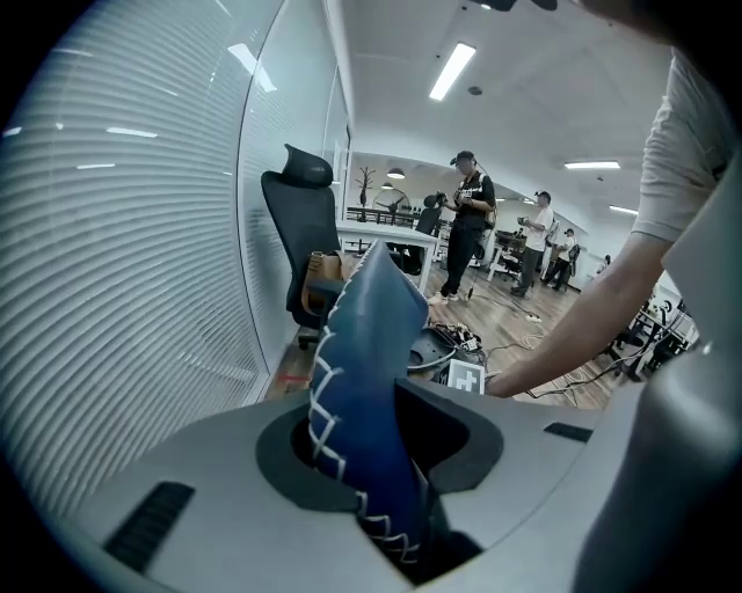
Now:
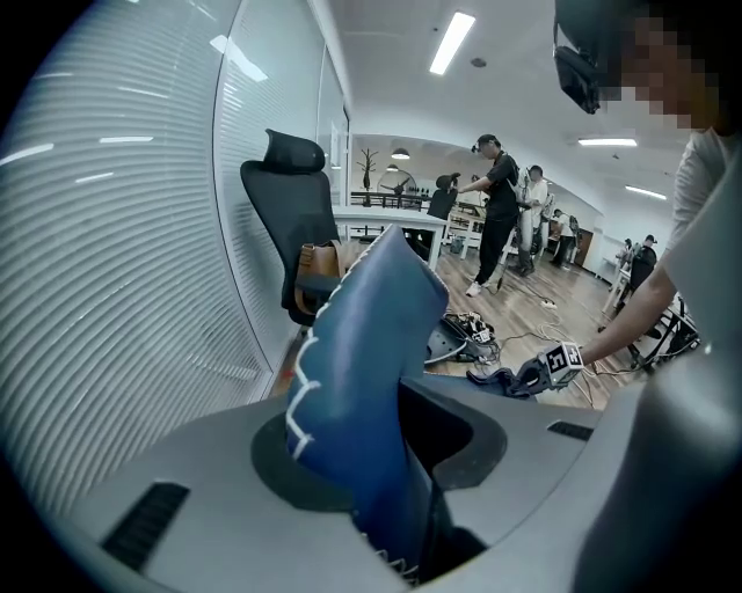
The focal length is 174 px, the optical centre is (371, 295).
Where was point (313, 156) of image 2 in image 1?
[323, 172]
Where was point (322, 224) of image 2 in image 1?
[326, 235]
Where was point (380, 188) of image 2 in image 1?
[376, 205]
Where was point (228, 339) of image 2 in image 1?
[233, 337]
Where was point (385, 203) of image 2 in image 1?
[379, 219]
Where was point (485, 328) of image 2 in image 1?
[472, 338]
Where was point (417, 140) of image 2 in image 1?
[412, 161]
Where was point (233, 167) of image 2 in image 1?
[251, 175]
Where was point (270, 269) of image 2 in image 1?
[274, 274]
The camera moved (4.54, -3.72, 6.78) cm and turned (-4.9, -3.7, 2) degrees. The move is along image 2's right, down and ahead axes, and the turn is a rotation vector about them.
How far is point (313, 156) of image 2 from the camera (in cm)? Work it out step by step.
Match in image 1: (323, 172)
Lens distortion: too large to triangulate
Estimated depth ~ 66.2 cm
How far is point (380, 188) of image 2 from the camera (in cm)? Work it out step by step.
Match in image 1: (376, 205)
Lens distortion: too large to triangulate
Estimated depth ~ 302.6 cm
